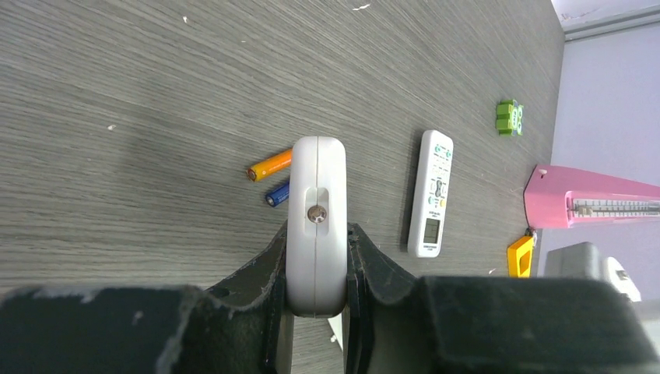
Q1. Which object lies further away from the lens, the spot at (595,273) or the spot at (366,139)?
A1. spot at (366,139)

Q2. Which object lies further away from the lens, the spot at (159,72) or the spot at (454,45)?
A2. spot at (454,45)

Q3. Which object lies further away from the lens, the spot at (48,68) or the spot at (647,147)?
A3. spot at (647,147)

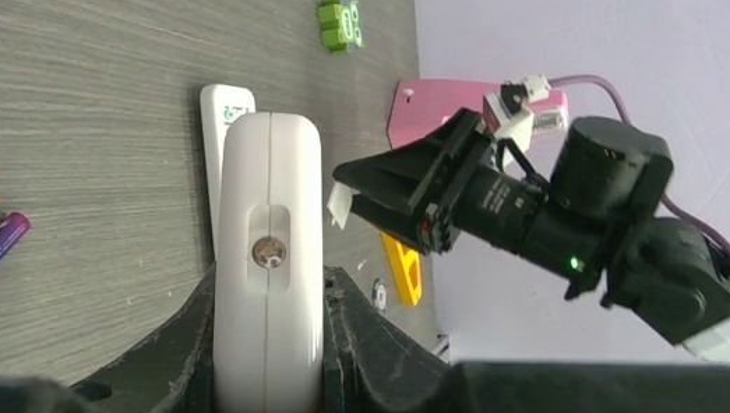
Q4. Which object lies further away from the lens, the spot at (695,250) or the spot at (349,320)?
A4. spot at (695,250)

Q5. Which object lies further away from the lens, the spot at (411,263) or the spot at (180,359)?
A5. spot at (411,263)

Q6. Which object lies further away from the lens, the spot at (130,264) or the spot at (646,123)?
A6. spot at (646,123)

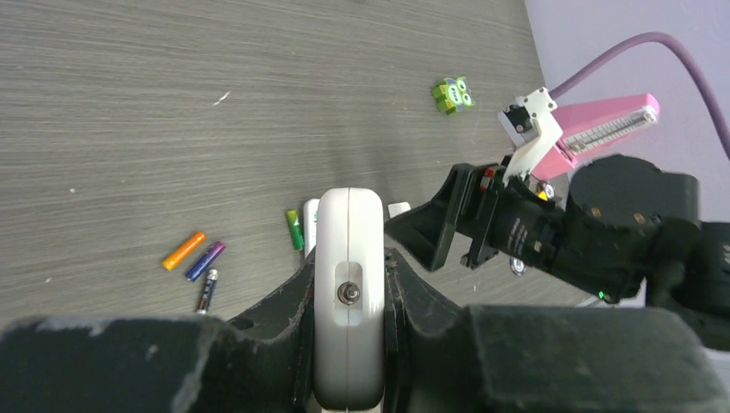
Q7. Which object lies further away from the lens, the spot at (83,34) or the spot at (396,51)?
A7. spot at (396,51)

Q8. Which object lies further away from the lens, the spot at (247,303) or the spot at (343,197)?
A8. spot at (247,303)

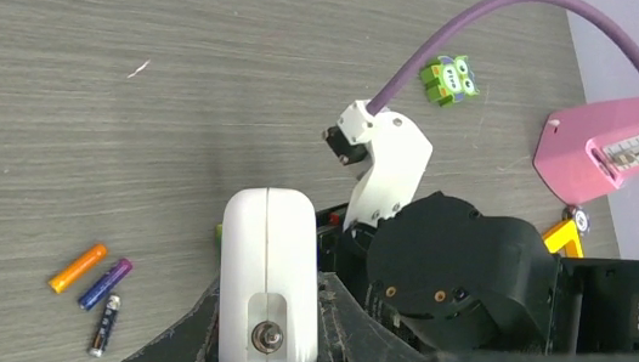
Q9. Which object lies further away from the lens, the spot at (51,126) or the spot at (634,88)?
A9. spot at (634,88)

Q10. Which object lies further away from the lens, the spot at (366,69) or the spot at (73,105)?
A10. spot at (366,69)

